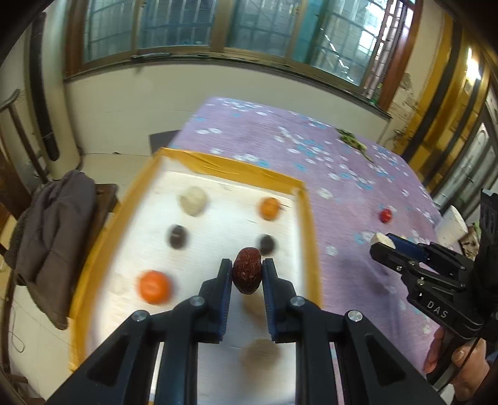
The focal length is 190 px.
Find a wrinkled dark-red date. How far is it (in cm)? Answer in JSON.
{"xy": [246, 274], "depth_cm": 11.3}
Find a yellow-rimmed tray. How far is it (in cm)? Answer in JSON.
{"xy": [133, 245], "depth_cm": 19.8}
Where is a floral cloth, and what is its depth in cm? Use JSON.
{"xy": [350, 189], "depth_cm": 37.4}
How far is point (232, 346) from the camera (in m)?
0.158
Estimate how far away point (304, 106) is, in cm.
112.0
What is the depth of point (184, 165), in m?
0.279
